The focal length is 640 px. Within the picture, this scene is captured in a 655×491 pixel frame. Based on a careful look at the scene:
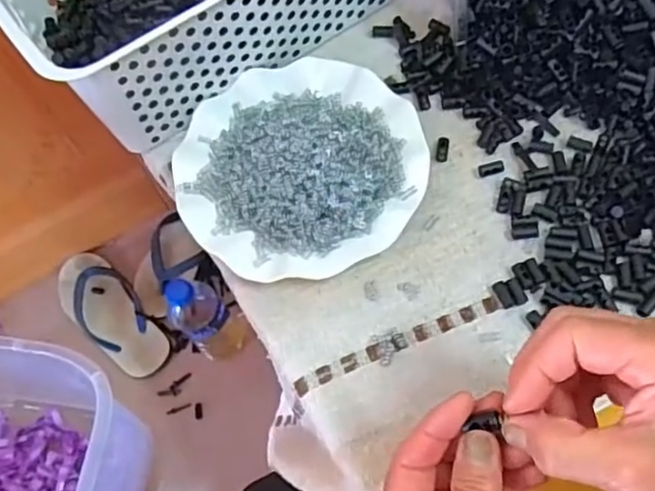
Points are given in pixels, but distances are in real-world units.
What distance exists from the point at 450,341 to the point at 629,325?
0.169 meters

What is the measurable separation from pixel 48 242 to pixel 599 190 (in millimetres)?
854

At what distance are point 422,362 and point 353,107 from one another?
0.665ft

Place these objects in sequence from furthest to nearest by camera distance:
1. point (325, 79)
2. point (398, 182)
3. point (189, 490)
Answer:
1. point (189, 490)
2. point (325, 79)
3. point (398, 182)

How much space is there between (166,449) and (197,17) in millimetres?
653

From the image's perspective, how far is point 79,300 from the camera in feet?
3.244

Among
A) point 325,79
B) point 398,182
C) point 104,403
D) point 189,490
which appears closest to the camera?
point 398,182

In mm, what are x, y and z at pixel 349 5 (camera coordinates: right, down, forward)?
(19, -199, 529)

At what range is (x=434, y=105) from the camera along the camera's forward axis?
0.507 meters

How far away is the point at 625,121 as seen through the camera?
1.551 ft

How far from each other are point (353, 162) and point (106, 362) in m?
0.659

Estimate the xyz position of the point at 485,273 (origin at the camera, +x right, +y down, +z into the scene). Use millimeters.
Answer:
(111, 19, 444)

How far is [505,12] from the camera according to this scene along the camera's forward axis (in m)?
0.473

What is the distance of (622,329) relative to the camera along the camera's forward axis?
0.863 feet

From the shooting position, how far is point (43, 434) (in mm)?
901

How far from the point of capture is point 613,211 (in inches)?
17.48

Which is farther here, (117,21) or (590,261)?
(117,21)

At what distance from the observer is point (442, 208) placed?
0.470 meters

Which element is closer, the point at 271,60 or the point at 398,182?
the point at 398,182

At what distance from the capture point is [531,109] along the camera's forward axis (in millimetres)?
488

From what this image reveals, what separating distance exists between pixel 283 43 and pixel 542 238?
252 mm

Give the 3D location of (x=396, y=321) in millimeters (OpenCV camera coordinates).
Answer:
(47, 52, 435)

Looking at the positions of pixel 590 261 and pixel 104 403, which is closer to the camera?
pixel 590 261
